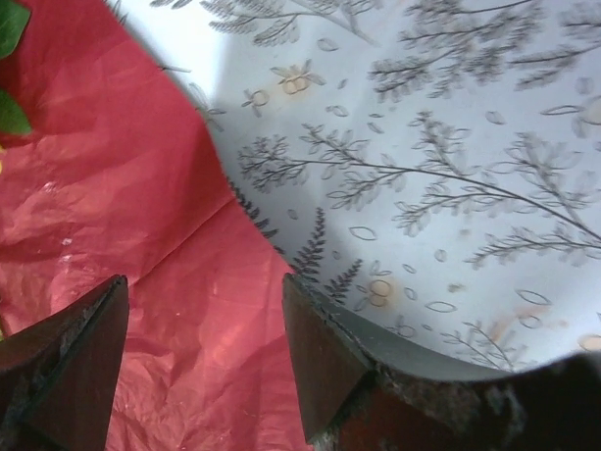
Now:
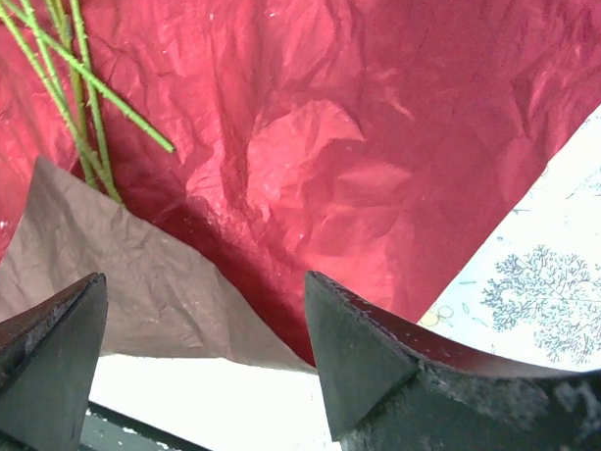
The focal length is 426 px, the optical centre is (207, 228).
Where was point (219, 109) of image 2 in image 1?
hidden
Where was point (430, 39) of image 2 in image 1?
hidden
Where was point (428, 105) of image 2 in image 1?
hidden
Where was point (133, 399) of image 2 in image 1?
out of view
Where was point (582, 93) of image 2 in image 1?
hidden
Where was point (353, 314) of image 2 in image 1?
on the gripper
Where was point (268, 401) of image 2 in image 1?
out of view
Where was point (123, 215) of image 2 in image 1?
hidden
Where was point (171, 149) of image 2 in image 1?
hidden
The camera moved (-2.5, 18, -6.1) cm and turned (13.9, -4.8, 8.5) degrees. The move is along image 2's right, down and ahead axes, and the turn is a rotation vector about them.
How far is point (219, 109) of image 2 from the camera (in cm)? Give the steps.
Same point in image 1: hidden, so can't triangulate
Depth: about 28.3 cm
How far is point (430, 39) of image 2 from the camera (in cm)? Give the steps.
Same point in image 1: hidden, so can't triangulate
Depth: about 22.3 cm
